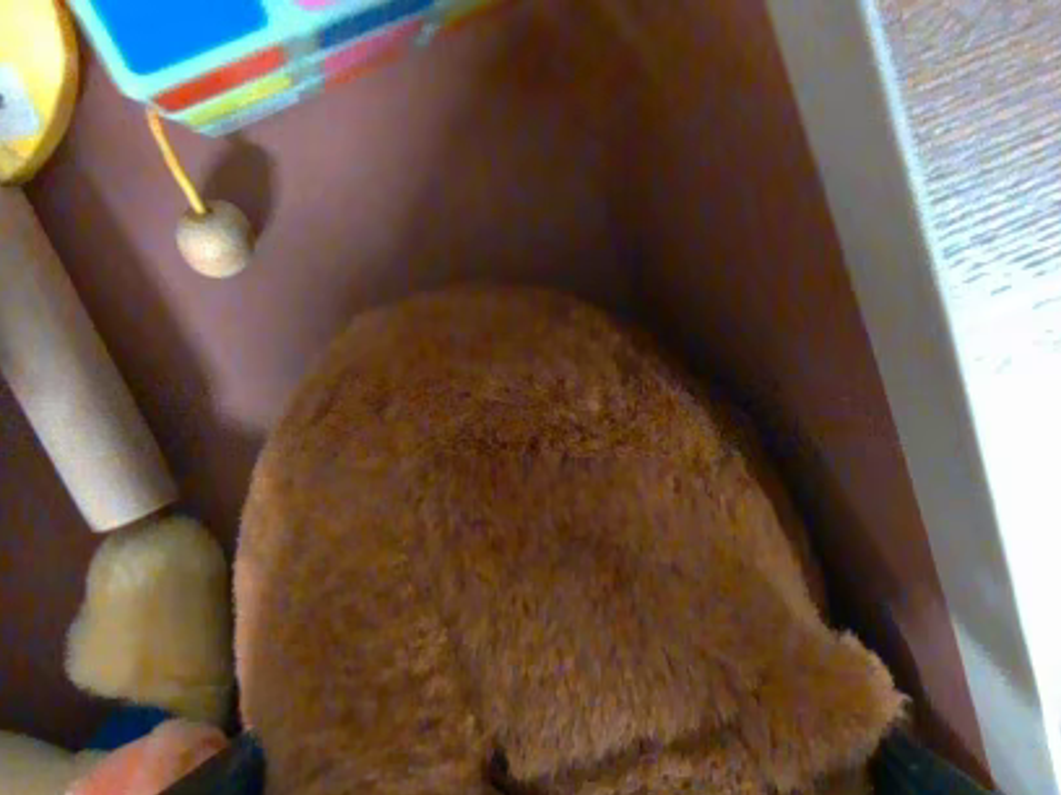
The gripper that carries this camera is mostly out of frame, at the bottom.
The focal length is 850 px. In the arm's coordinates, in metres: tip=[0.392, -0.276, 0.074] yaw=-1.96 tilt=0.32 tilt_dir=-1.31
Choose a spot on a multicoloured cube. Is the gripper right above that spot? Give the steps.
Multicoloured cube: pixel (219, 61)
Where the gripper would land: (568, 768)
Error right in the image ≈ -0.033 m
Error up in the image ≈ 0.075 m
Image right, in the arm's axes = (cos(yaw), sin(yaw)) = (cos(-1.96), sin(-1.96)) = (-0.379, -0.925)
Image up, in the arm's axes = (-sin(yaw), cos(yaw)) = (0.925, -0.379)
Move = error right × image right + error up × image up = -0.033 × (-0.379, -0.925) + 0.075 × (0.925, -0.379) = (0.082, 0.002) m
Target = tip + move = (0.392, -0.276) + (0.082, 0.002) = (0.474, -0.274) m
Length of the move = √(0.082² + 0.002²) = 0.082 m
Lined up (within 0.02 m)? 0.082 ≥ 0.02, so no
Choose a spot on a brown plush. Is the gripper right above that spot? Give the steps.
Brown plush: pixel (565, 710)
Where the gripper would land: (568, 768)
Error right in the image ≈ -0.004 m
Error up in the image ≈ 0.016 m
Image right, in the arm's axes = (cos(yaw), sin(yaw)) = (cos(-1.96), sin(-1.96)) = (-0.379, -0.925)
Image up, in the arm's axes = (-sin(yaw), cos(yaw)) = (0.925, -0.379)
Move = error right × image right + error up × image up = -0.004 × (-0.379, -0.925) + 0.016 × (0.925, -0.379) = (0.016, -0.002) m
Target = tip + move = (0.392, -0.276) + (0.016, -0.002) = (0.408, -0.278) m
Length of the move = √(0.016² + (-0.002)²) = 0.016 m
Lined up (within 0.02 m)? 0.016 < 0.02, so yes
